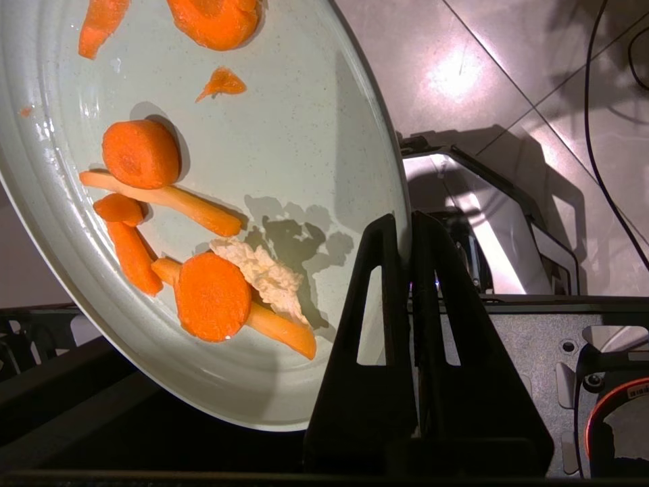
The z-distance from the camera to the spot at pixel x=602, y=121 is 81.5 cm.
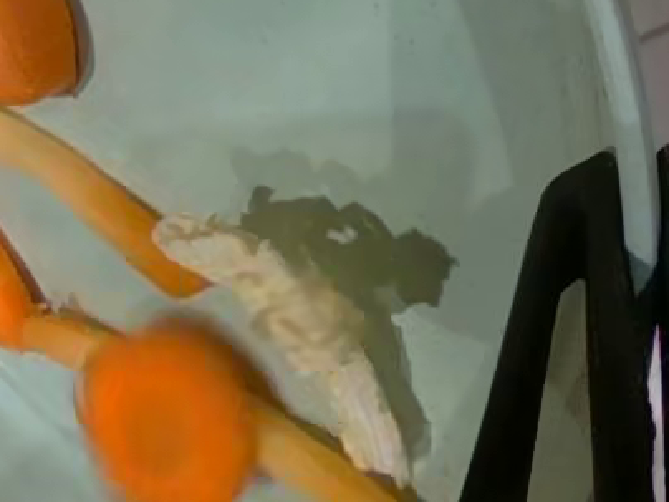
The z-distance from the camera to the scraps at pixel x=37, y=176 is 19.7 cm.
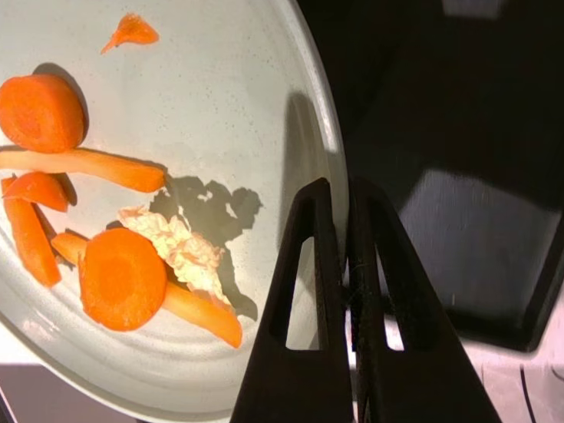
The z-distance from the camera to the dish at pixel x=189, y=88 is 16.9 cm.
